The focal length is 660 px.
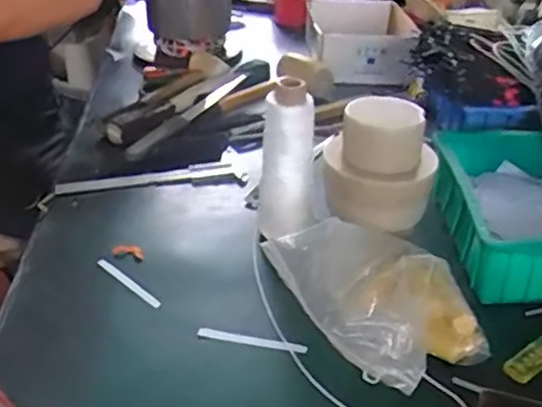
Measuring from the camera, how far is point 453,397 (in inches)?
20.47

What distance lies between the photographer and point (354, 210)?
63.6 cm

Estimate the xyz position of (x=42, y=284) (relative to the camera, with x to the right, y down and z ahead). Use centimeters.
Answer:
(-22.9, 8.1, 66.6)

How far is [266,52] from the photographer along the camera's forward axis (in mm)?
1274

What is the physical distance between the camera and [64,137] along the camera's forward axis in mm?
1300

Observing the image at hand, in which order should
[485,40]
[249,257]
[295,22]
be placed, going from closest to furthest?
[249,257], [485,40], [295,22]

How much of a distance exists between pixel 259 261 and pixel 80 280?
180 millimetres

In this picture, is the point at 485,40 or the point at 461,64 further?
the point at 485,40

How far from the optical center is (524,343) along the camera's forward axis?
22.06 inches

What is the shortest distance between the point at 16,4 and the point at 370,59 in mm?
512

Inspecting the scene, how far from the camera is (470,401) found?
20.38 inches

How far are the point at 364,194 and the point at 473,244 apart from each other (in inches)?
4.36

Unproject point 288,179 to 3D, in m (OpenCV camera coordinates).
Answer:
(0.018, -0.024, 0.662)

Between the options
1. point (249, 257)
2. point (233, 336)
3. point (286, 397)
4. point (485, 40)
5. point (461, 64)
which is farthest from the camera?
point (485, 40)

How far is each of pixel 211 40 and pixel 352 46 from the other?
10.54 inches

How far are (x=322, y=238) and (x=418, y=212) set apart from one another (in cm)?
14.1

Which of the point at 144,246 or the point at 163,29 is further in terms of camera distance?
the point at 163,29

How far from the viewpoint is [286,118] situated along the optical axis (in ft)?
2.020

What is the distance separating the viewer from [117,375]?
1.839 ft

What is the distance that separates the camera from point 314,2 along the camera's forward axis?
1200 mm

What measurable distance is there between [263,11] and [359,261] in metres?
0.905

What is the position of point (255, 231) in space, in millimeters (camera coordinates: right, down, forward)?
(-17, 30, 717)

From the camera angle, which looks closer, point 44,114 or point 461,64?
point 461,64
